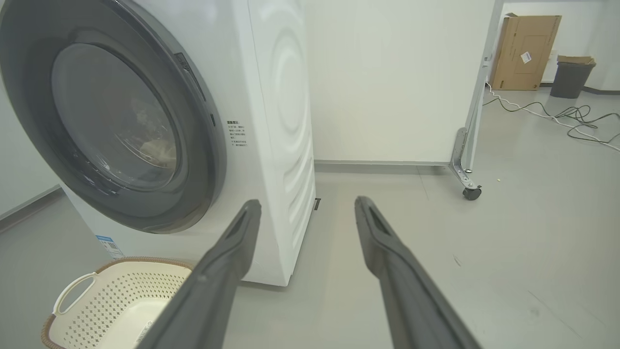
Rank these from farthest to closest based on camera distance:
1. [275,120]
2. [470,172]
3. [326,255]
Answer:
1. [470,172]
2. [326,255]
3. [275,120]

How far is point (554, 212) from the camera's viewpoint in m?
0.84

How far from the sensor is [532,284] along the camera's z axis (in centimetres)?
61.2

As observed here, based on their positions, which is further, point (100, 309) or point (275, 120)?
point (100, 309)

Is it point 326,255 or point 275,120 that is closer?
point 275,120

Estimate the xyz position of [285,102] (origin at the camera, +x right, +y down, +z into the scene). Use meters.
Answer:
(-0.052, -0.159, 0.533)

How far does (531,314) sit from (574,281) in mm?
194

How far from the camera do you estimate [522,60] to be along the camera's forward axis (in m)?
2.25

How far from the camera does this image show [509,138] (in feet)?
4.69

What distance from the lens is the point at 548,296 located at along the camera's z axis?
1.894 feet

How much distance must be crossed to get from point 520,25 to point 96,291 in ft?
11.07

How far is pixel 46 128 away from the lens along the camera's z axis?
499 millimetres

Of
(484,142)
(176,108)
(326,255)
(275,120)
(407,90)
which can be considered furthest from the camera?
(484,142)

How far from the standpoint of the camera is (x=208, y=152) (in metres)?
0.41

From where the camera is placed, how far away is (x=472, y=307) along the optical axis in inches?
22.75

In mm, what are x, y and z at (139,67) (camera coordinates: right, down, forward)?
(-269, -170, 376)

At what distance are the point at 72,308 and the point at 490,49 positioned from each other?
4.735 feet

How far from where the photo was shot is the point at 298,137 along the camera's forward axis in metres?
0.66

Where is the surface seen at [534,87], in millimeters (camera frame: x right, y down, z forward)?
(2294, -885, 2349)

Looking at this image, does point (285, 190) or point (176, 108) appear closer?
point (176, 108)

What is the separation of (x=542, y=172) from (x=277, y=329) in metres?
1.32

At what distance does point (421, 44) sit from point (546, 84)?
2.67 metres

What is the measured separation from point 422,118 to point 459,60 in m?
0.24
